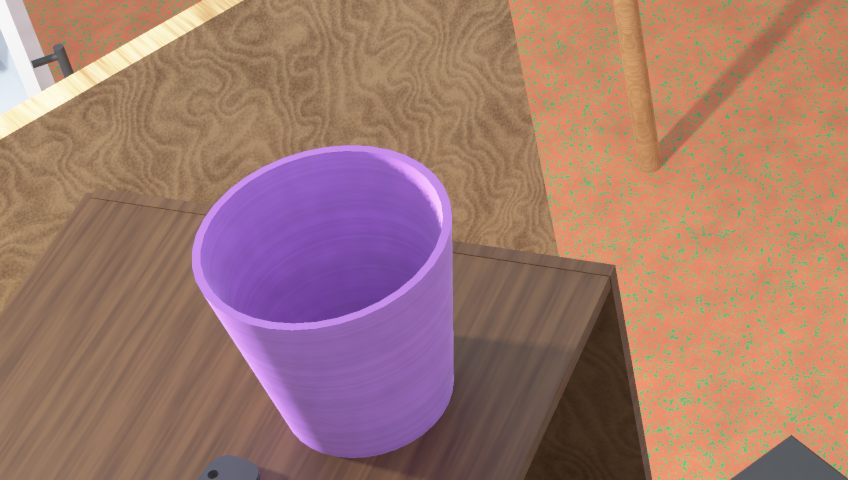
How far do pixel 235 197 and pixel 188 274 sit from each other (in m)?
0.099

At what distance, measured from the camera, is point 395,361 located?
67.7cm

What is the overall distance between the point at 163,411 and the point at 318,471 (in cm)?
6.9

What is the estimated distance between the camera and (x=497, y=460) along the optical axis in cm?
70.2

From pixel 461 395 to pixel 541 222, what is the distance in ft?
2.529

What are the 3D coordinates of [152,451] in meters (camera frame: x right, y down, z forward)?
(-0.096, 0.075, 0.735)

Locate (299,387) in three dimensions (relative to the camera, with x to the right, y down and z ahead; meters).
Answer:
(-0.041, 0.048, 0.683)

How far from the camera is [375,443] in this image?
70.8 cm

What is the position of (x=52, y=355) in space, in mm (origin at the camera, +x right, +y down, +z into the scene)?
(-139, 43, 780)

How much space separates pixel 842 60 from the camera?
8.570 feet

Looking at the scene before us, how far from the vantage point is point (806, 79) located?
2.599 metres

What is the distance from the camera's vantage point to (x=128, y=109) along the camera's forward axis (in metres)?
1.222

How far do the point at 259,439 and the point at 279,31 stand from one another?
0.568m

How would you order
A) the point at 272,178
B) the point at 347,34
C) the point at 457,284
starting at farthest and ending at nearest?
the point at 347,34 → the point at 457,284 → the point at 272,178

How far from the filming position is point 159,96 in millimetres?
1231

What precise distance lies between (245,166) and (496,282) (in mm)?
555

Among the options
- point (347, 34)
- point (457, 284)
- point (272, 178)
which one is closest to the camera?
point (272, 178)

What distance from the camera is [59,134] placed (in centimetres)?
120.2

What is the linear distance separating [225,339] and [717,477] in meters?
1.463

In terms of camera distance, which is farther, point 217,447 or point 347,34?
point 347,34

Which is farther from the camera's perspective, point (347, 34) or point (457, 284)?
point (347, 34)

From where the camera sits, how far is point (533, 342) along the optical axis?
2.424ft
